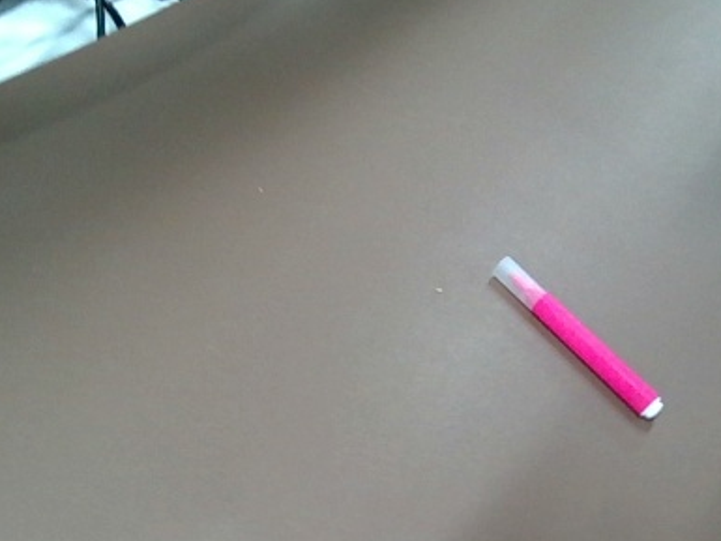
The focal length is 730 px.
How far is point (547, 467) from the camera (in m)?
0.403
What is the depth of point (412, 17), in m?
0.611
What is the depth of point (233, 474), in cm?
36.2
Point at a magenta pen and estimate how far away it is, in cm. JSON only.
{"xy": [544, 306], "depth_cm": 45.4}
